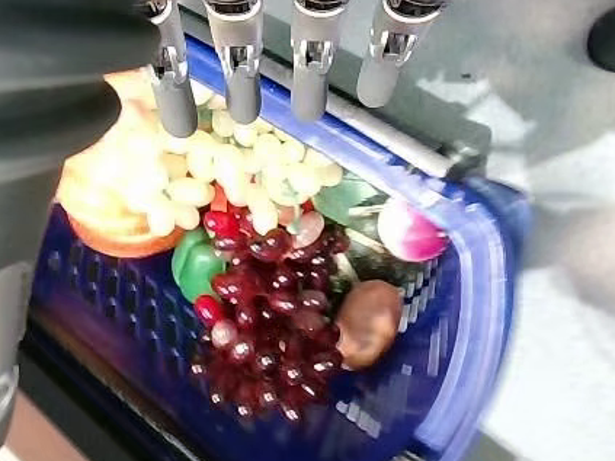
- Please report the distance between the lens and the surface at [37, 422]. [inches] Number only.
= 13.2
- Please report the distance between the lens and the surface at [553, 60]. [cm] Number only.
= 50.9
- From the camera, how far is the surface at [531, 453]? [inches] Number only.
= 26.2
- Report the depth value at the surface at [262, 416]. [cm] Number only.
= 42.8
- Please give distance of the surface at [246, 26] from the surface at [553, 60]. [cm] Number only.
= 47.7
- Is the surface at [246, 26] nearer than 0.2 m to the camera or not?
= yep
